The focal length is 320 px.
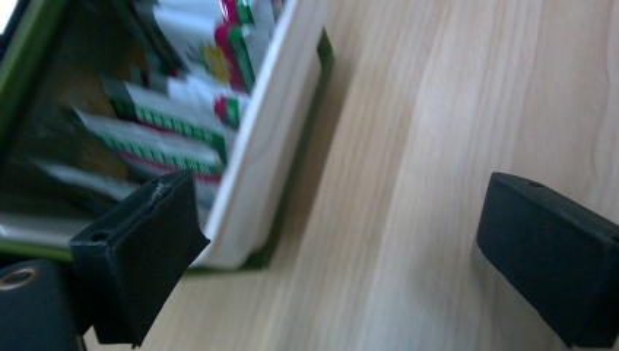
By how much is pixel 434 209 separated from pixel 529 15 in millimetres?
86

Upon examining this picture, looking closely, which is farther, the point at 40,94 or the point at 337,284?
the point at 337,284

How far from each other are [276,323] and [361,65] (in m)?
0.149

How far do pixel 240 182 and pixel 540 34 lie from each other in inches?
5.04

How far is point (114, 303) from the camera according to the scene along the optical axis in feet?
0.204

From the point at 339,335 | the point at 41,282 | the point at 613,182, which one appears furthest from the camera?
the point at 339,335

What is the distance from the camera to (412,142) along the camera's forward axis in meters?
0.144

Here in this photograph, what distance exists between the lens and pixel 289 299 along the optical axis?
0.164m

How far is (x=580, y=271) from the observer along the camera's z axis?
0.063m

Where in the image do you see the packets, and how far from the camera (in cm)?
(168, 125), 13.8 cm

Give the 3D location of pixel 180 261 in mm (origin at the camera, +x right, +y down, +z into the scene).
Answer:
(-34, 23, 84)

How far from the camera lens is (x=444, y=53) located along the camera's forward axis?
5.77 inches

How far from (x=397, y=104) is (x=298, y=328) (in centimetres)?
12.0

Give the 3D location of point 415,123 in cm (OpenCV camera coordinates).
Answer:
(4.9, -2.4, 14.6)

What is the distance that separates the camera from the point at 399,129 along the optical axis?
151 millimetres

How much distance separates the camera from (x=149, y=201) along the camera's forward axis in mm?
75

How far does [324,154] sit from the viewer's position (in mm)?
180

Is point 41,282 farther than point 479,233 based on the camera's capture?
No
